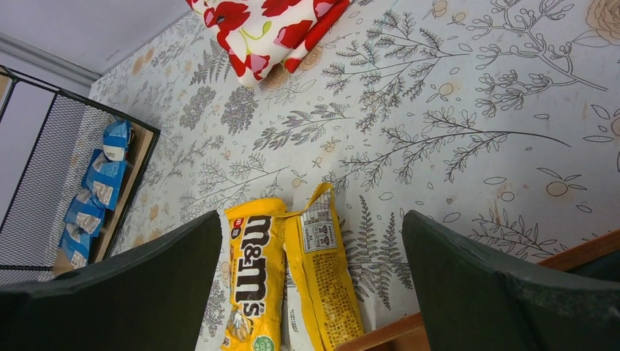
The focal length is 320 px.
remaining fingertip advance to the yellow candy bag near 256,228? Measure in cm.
Roughly 5.2cm
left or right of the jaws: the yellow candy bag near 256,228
Left
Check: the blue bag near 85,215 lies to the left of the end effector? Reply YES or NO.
YES
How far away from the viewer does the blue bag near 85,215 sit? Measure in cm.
Roughly 43.3cm
